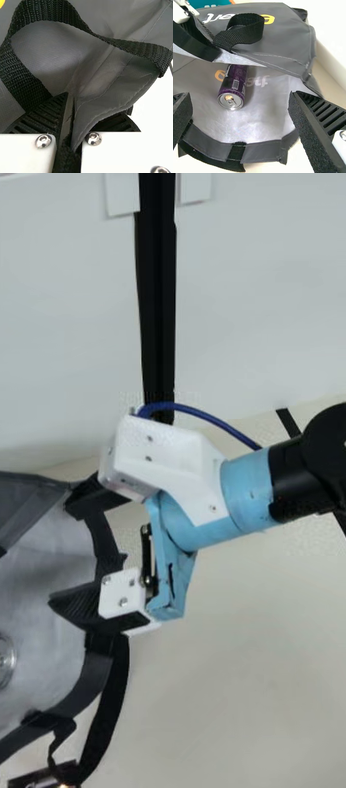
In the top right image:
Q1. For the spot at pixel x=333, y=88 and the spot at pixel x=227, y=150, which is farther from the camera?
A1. the spot at pixel x=333, y=88

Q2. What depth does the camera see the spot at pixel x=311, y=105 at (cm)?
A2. about 9.5 centimeters

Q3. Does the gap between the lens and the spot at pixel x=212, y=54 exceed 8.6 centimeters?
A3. yes

